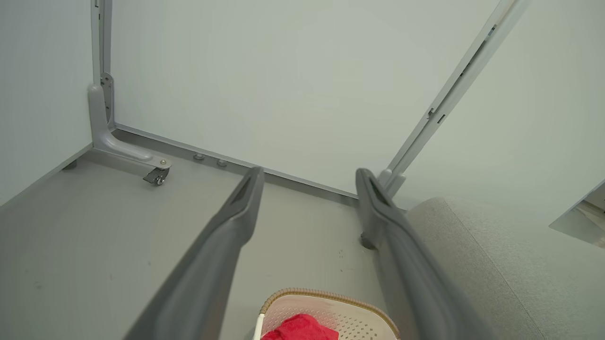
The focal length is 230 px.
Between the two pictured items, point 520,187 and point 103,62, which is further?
point 520,187

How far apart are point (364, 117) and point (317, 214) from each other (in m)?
0.41

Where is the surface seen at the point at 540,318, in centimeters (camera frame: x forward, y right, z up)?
(38.7, 42.6, -25.0)

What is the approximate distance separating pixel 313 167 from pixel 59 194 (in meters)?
0.78

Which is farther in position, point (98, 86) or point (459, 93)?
point (459, 93)

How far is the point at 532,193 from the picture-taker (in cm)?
102.1

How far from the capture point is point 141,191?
716 mm

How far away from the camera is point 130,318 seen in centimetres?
45.1

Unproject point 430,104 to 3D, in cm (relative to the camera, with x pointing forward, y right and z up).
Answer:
(78.0, 43.5, 25.8)

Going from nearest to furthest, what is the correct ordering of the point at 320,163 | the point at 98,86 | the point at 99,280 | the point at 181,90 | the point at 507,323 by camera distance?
the point at 507,323 → the point at 99,280 → the point at 98,86 → the point at 181,90 → the point at 320,163

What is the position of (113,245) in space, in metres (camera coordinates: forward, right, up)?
(0.558, -0.475, -0.165)

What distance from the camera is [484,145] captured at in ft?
2.86

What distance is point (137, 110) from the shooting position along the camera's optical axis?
0.76 metres

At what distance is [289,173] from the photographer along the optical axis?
918 mm

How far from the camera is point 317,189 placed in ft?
3.56

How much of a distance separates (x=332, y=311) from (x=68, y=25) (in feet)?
2.83

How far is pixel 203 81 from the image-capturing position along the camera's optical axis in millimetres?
717

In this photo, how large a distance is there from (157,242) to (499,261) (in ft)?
2.71

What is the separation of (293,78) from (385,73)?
0.29 metres

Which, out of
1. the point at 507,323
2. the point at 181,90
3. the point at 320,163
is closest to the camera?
the point at 507,323

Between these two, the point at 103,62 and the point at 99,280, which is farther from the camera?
the point at 103,62

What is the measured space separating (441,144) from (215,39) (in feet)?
2.78

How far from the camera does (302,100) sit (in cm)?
76.0
